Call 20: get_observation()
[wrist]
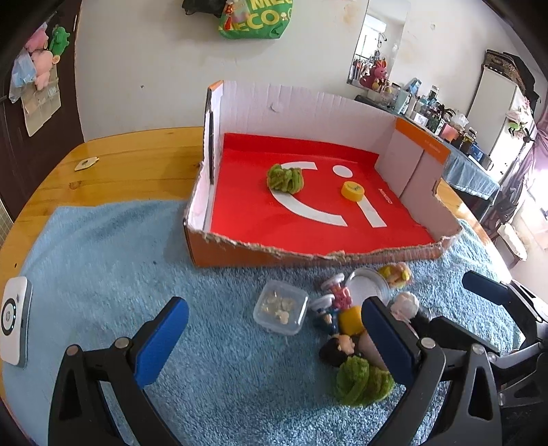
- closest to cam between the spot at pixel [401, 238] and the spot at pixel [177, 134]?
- The spot at pixel [401, 238]
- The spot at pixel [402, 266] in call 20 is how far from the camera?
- 164 mm
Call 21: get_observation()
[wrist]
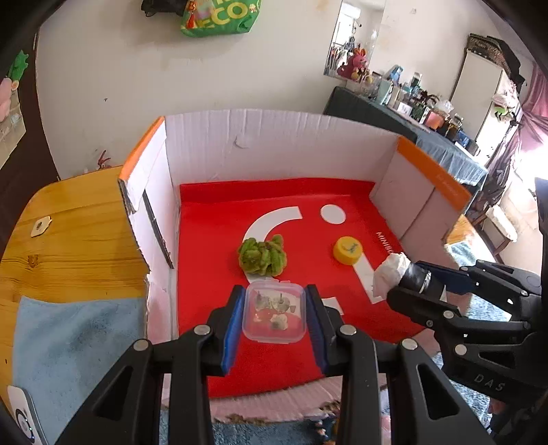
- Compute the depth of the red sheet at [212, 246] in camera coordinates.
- 194 mm
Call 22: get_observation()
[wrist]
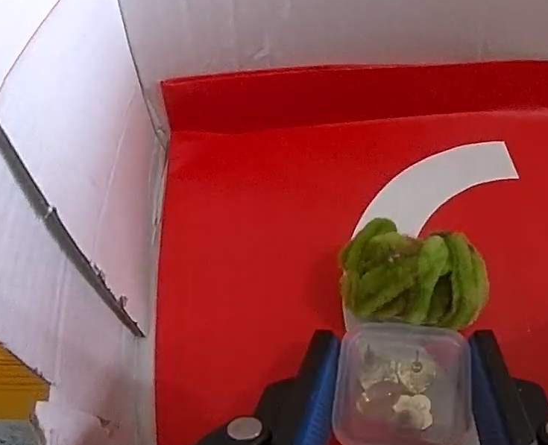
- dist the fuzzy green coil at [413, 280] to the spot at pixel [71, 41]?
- 108 mm
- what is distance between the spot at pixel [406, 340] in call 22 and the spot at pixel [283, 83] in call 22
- 102 mm
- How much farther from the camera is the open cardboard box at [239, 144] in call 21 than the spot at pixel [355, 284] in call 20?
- 29 mm
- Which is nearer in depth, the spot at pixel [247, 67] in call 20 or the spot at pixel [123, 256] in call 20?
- The spot at pixel [123, 256] in call 20
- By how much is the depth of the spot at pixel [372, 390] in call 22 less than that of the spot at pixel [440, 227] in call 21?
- 74 mm
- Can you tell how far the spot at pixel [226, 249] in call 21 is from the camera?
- 194 mm
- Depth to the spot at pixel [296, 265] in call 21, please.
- 195 mm
